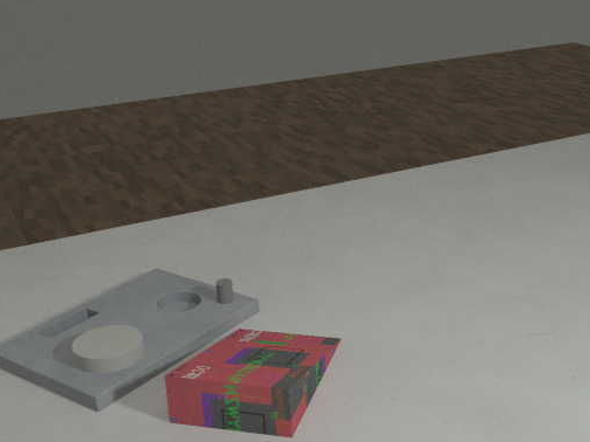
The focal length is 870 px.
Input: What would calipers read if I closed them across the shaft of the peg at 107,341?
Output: 0.044 metres
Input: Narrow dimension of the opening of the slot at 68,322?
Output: 0.014 metres
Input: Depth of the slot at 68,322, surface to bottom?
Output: 0.007 metres
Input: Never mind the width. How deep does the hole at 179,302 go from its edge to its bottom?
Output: 0.008 metres
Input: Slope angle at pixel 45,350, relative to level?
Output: 0°
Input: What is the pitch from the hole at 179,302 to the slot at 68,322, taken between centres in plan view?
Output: 0.077 metres
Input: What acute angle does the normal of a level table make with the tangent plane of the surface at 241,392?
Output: 0°
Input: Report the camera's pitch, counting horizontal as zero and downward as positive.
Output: 22°
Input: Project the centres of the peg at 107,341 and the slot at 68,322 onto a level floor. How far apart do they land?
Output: 0.061 metres
